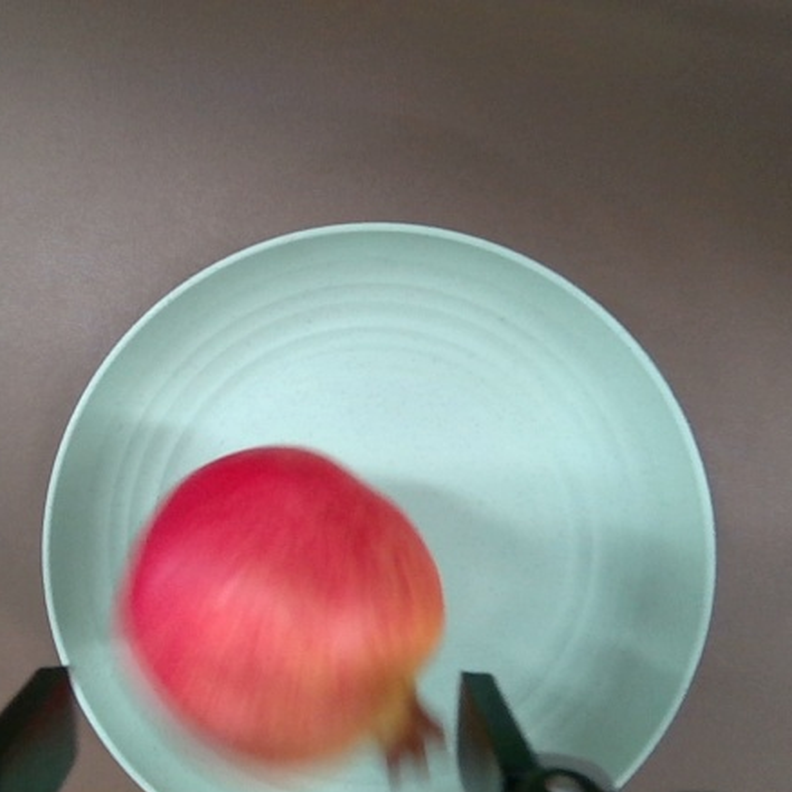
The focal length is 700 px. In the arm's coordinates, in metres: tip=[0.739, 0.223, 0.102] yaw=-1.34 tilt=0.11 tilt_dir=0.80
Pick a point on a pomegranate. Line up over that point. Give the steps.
Pomegranate: at (286, 608)
Going straight down, the gripper lands at: (284, 648)
Error right in the image ~ 0.001 m
Error up in the image ~ 0.011 m
Image right, in the arm's axes = (cos(yaw), sin(yaw)) = (cos(-1.34), sin(-1.34)) = (0.229, -0.973)
Image up, in the arm's axes = (-sin(yaw), cos(yaw)) = (0.973, 0.229)
Move = error right * image right + error up * image up = 0.001 * (0.229, -0.973) + 0.011 * (0.973, 0.229) = (0.011, 0.002) m
Target = tip + move = (0.739, 0.223) + (0.011, 0.002) = (0.750, 0.225) m
Distance to move = sqrt(0.011**2 + 0.002**2) = 0.011 m
Already lined up (within 0.02 m)? 0.011 < 0.02, so yes
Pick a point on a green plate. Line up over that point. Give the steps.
Green plate: at (566, 436)
Going straight down, the gripper lands at: (284, 648)
Error right in the image ~ 0.098 m
Error up in the image ~ 0.056 m
Image right, in the arm's axes = (cos(yaw), sin(yaw)) = (cos(-1.34), sin(-1.34)) = (0.229, -0.973)
Image up, in the arm's axes = (-sin(yaw), cos(yaw)) = (0.973, 0.229)
Move = error right * image right + error up * image up = 0.098 * (0.229, -0.973) + 0.056 * (0.973, 0.229) = (0.077, -0.083) m
Target = tip + move = (0.739, 0.223) + (0.077, -0.083) = (0.816, 0.140) m
Distance to move = sqrt(0.077**2 + (-0.083)**2) = 0.113 m
Already lined up (within 0.02 m)? 0.113 >= 0.02, so no
